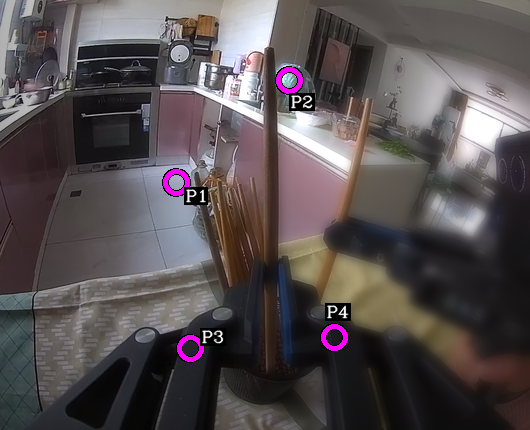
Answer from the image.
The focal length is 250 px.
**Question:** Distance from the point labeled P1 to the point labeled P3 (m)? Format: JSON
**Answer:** {"answer_m": 2.22}

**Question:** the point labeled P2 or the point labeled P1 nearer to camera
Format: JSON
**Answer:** {"answer": "point labeled P2"}

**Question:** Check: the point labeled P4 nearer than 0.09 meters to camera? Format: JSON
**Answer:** {"answer": true}

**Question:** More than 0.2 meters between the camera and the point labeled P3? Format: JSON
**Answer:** {"answer": false}

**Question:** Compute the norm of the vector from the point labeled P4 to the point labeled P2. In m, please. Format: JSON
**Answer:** {"answer_m": 1.75}

